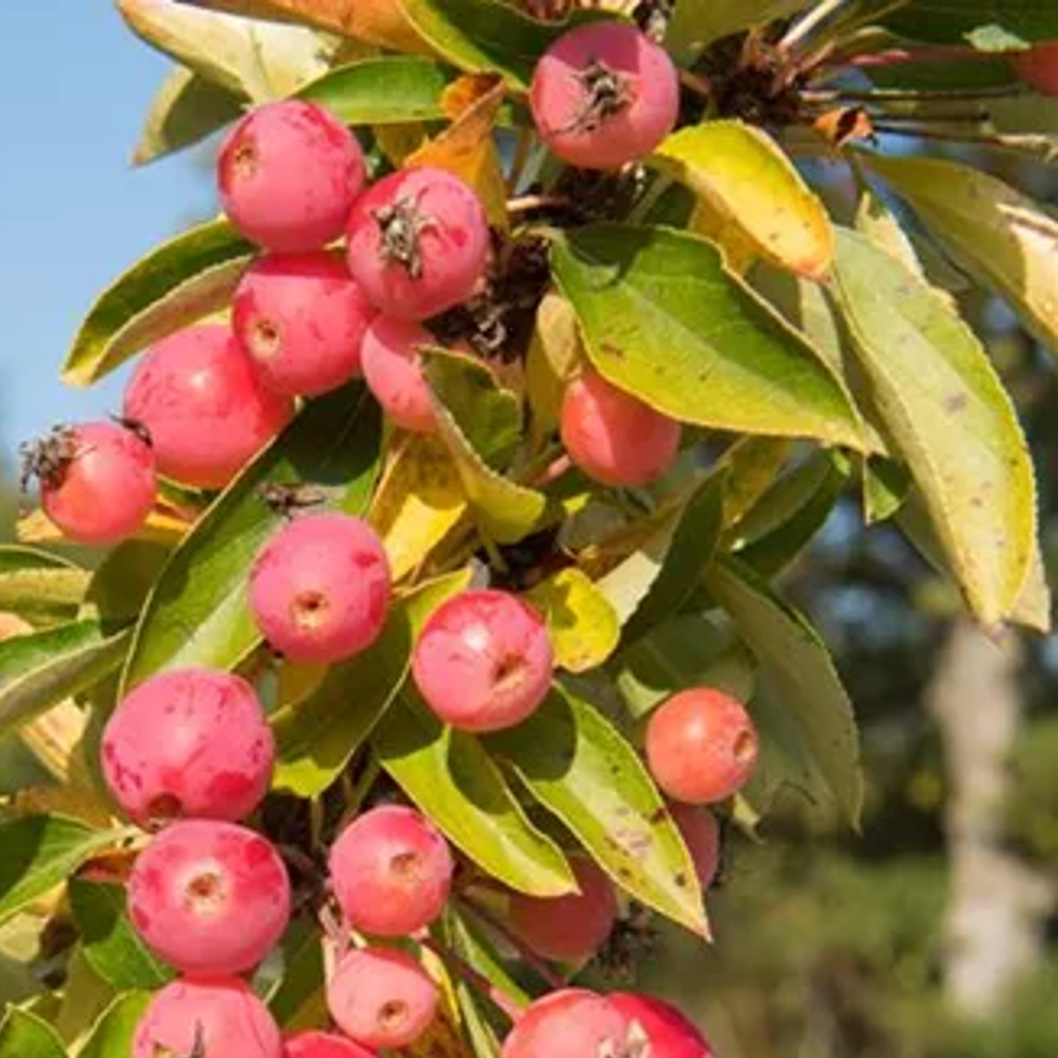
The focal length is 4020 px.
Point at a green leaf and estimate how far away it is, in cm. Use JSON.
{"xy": [942, 423], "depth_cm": 59.3}
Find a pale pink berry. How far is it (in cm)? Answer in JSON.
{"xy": [189, 748], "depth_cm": 56.1}
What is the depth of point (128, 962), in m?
0.60
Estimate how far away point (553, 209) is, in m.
0.59
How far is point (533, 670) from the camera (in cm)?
56.7
